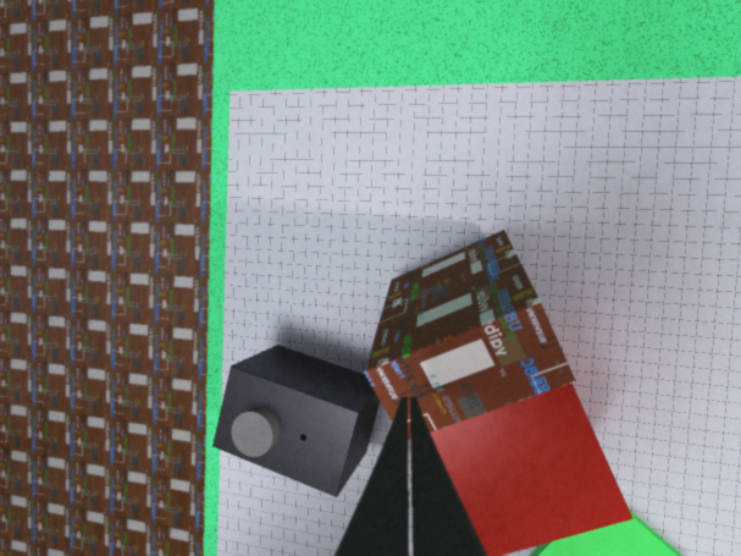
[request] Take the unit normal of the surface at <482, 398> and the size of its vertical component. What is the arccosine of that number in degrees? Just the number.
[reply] 17
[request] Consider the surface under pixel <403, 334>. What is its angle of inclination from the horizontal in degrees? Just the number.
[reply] 73
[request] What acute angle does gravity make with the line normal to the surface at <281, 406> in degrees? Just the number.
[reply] 0
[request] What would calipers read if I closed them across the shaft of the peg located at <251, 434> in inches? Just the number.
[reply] 1
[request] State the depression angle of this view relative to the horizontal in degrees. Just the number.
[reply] 74
